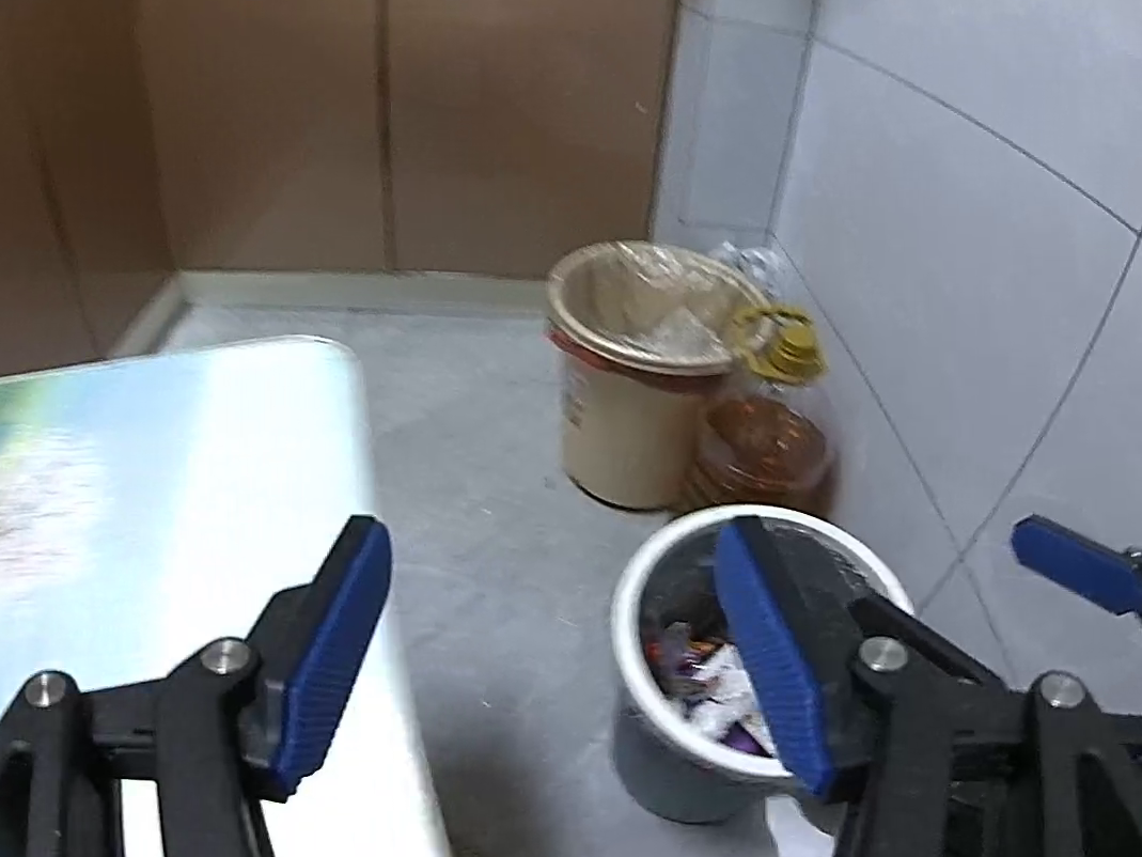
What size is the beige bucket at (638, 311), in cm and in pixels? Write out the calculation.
Physical span ≈ 34.6 cm
Opposite edges: (572, 478), (676, 248)
Span in pixels = √((676 - 572)² + (478 - 248)²) = 252 px
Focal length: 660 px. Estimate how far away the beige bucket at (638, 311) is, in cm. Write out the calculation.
Depth = focal length · physical span / span in pixels = 660 · 34.6 / 252 = 90.6 cm
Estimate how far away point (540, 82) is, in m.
0.976
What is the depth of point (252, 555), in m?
0.249
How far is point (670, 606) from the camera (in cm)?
54.9
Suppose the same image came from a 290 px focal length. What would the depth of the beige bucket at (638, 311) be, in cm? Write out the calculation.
Depth = focal length · physical span / span in pixels = 290 · 34.6 / 252 = 39.8 cm
